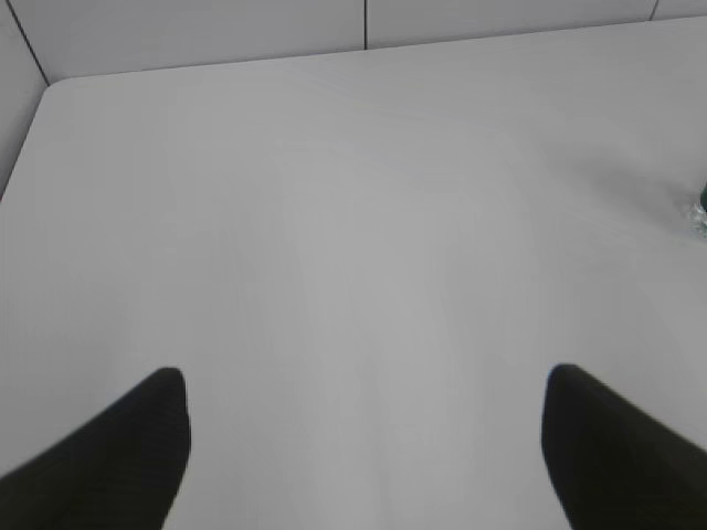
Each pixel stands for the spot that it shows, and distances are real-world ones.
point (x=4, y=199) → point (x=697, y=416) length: 58.4 cm.
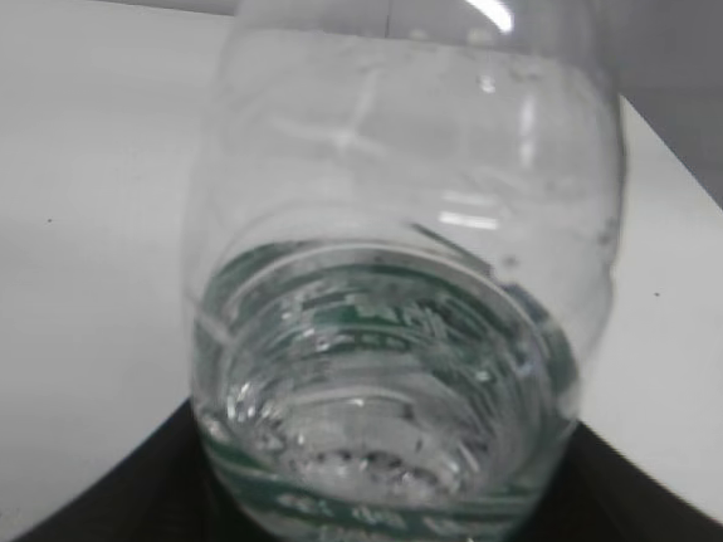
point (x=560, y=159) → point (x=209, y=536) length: 32.9 cm.
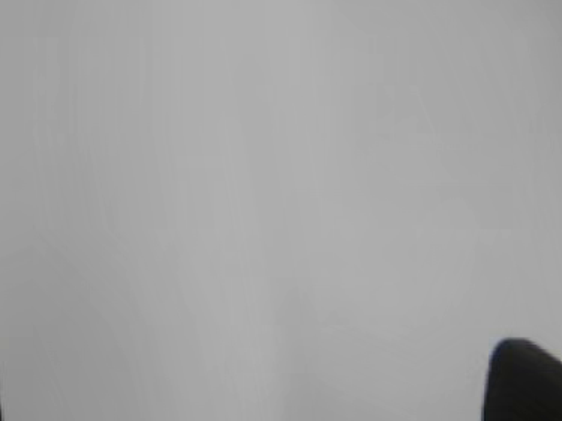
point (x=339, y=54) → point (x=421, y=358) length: 13.6 cm.
